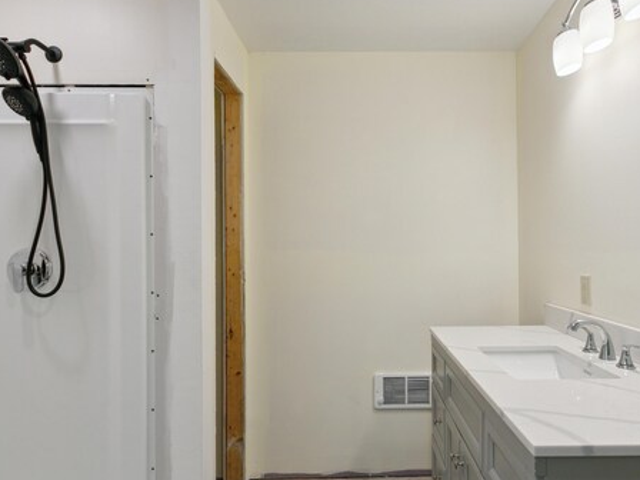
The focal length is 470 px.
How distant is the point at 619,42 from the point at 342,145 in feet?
4.68

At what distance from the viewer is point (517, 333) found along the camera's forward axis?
192 cm

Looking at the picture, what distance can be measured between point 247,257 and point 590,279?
167 cm

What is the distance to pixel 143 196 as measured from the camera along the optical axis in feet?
5.79

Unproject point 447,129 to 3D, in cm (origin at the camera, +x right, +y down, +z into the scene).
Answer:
(72, -62, 257)

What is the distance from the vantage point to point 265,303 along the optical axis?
263 cm

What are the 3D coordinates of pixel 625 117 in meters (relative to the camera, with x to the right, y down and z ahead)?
(1.02, -0.41, 1.48)

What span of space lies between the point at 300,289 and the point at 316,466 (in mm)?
974

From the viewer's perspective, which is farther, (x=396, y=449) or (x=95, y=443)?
(x=396, y=449)

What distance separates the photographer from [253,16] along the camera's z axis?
7.55 ft

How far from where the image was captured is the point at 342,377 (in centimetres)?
258

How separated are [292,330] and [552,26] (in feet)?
6.52

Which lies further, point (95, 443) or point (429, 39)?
point (429, 39)

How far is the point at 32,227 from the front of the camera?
5.79ft

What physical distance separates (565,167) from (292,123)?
1436 millimetres

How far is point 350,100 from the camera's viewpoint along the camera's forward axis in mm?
2617

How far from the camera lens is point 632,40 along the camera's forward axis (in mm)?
1435

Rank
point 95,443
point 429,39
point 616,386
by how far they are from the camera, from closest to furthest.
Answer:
point 616,386
point 95,443
point 429,39

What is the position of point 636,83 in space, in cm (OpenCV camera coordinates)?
(101, -50, 141)

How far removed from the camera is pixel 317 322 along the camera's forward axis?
8.51 feet

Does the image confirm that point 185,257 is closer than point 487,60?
Yes

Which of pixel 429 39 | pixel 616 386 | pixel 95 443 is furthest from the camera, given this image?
pixel 429 39

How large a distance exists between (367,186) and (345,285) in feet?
1.83
